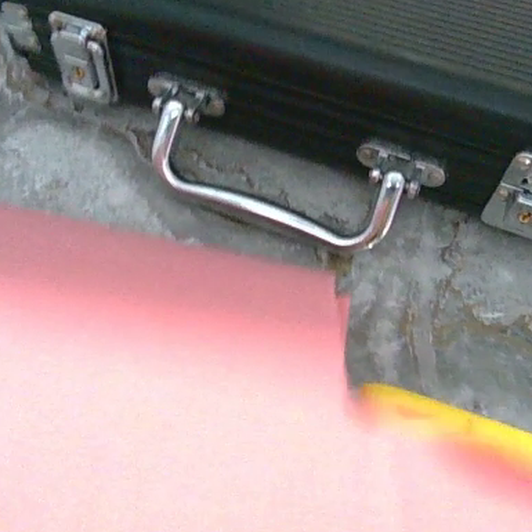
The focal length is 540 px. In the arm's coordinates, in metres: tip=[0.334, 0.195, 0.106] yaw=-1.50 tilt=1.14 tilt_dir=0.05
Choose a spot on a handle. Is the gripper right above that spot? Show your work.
Handle: at (259, 203)
Going straight down, the gripper lands at: (284, 517)
Gap right in the image ≈ -0.009 m
Gap up in the image ≈ 0.110 m
Image right, in the arm's axes = (cos(yaw), sin(yaw)) = (cos(-1.50), sin(-1.50)) = (0.071, -0.997)
Image up, in the arm's axes = (-sin(yaw), cos(yaw)) = (0.997, 0.071)
Move = gap right × image right + gap up × image up = -0.009 × (0.071, -0.997) + 0.110 × (0.997, 0.071) = (0.109, 0.017) m
Goal = tip + move = (0.334, 0.195) + (0.109, 0.017) = (0.443, 0.212) m
Distance to move = √(0.109² + 0.017²) = 0.110 m
Lined up (within 0.02 m)? 0.110 ≥ 0.02, so no
